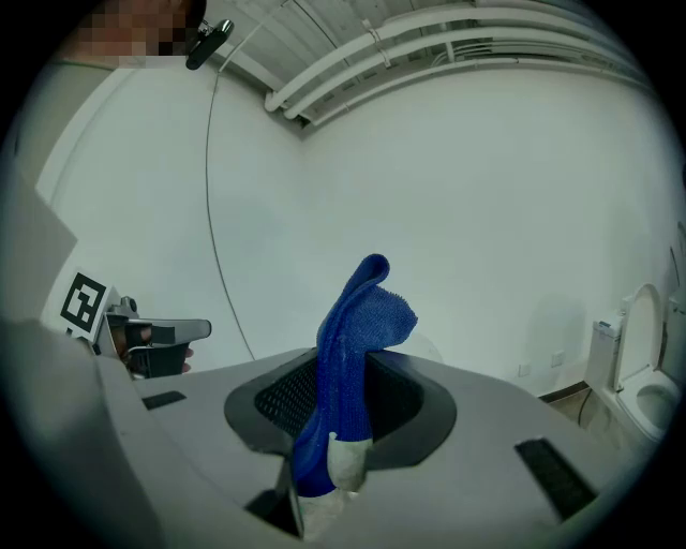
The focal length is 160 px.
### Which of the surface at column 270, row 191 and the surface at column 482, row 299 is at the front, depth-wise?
the surface at column 482, row 299

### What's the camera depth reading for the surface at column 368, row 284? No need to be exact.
111mm

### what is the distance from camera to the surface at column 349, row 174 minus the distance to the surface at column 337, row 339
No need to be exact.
973mm

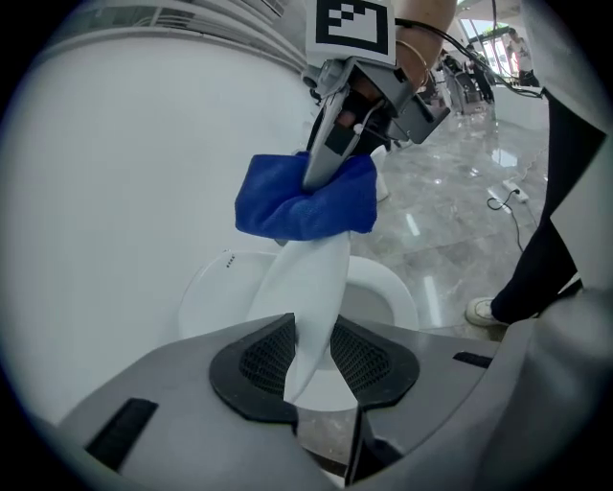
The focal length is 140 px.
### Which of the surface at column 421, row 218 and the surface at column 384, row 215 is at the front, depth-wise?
the surface at column 421, row 218

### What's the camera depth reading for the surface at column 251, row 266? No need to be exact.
501mm

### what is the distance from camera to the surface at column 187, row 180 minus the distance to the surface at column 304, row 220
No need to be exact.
458mm

